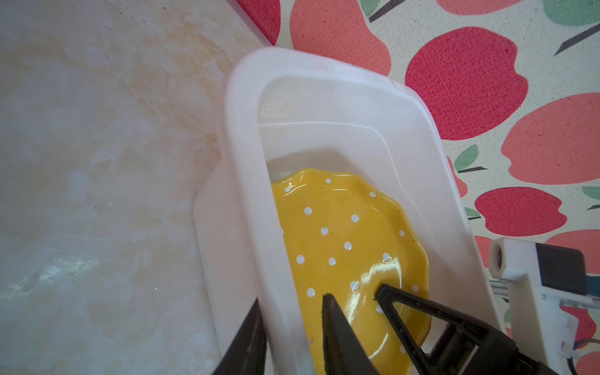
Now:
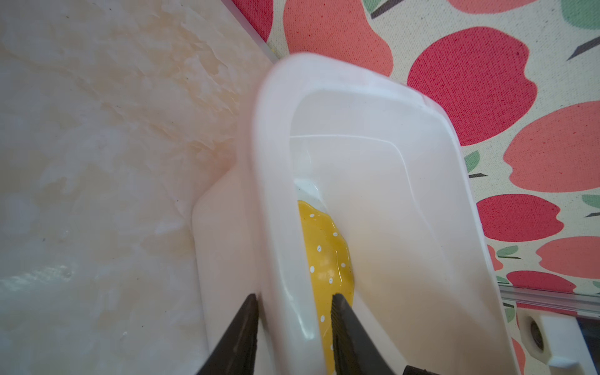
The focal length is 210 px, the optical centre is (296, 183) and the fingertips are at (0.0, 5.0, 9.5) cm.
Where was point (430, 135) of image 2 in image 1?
[406, 118]
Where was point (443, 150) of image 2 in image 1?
[421, 133]
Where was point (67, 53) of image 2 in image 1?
[112, 59]
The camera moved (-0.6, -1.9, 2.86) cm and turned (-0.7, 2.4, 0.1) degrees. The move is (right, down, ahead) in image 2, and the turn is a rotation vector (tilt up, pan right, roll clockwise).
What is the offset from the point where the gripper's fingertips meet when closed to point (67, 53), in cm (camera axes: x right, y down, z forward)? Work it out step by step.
In image 1: (112, 59)
Lens distortion: small
Corrected for the turn = (112, 59) rotated by (0.7, -2.4, -0.1) degrees = (94, 51)
Shift in x = 94 - 67 = 27 px
Pixels from centre = 94 - 296 = -202 px
Depth = (focal length * move right - pixels from centre * move ahead) / shift = (210 * (-0.6) - (-202) * 2.86) / 27 = (-126 - (-577.72)) / 27 = 451.72 / 27 = 16.7 cm
Right of the camera ~ -18.2 cm
Down from the camera ~ -9.7 cm
Offset = (right, down, depth) - fingertips = (-18.2, -9.7, 16.7) - (0.0, 5.0, 9.5) = (-18.2, -14.7, 7.2) cm
Between the fingers? no
